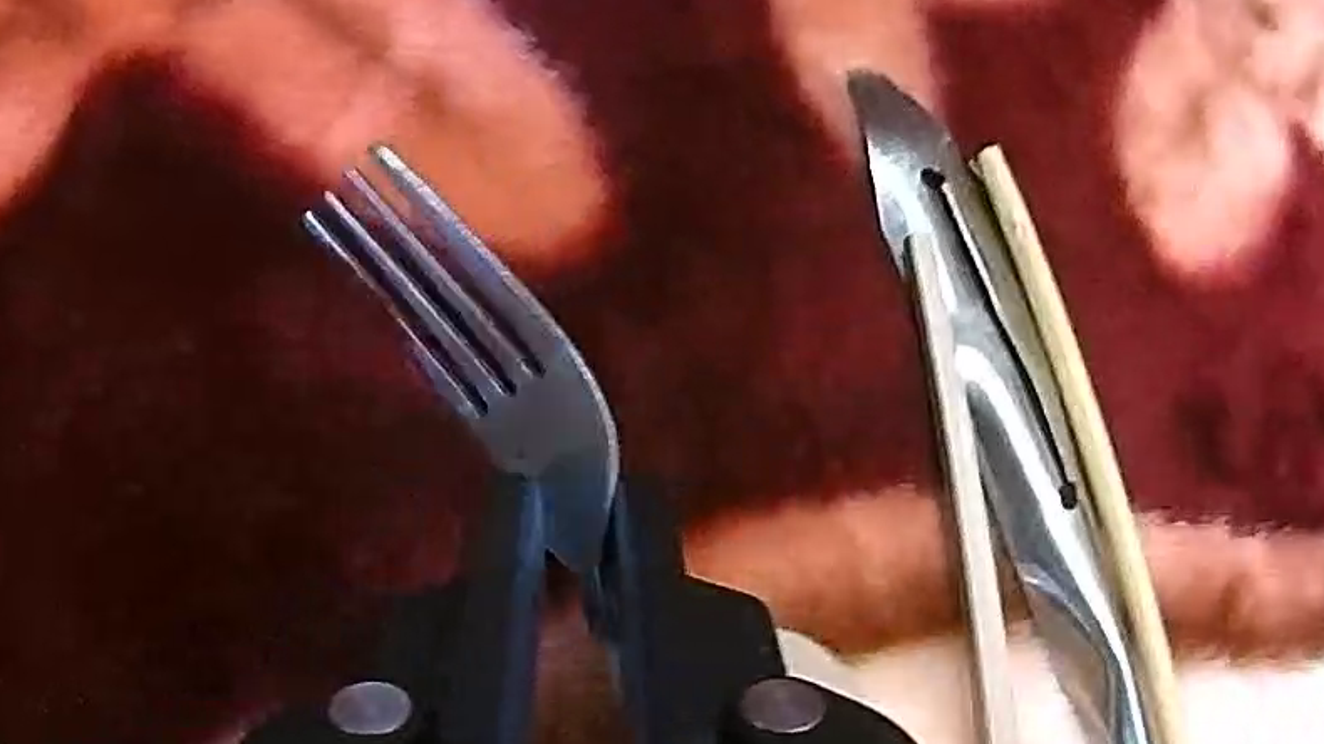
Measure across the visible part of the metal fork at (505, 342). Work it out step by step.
Physical size ≈ 1.7 cm
Edge pixels: (440, 392), (547, 311)
Apparent size = √((547 − 440)² + (392 − 311)²) = 134 px
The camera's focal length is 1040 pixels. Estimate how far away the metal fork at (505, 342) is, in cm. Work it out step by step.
Distance from the camera = focal length × physical size / apparent size = 1040 × 1.7 / 134 = 13.2 cm
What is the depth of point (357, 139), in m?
0.142
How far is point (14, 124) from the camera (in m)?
0.132
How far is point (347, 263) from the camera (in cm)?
13.5
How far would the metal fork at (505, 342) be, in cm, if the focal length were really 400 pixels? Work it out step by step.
Distance from the camera = focal length × physical size / apparent size = 400 × 1.7 / 134 = 5.1 cm
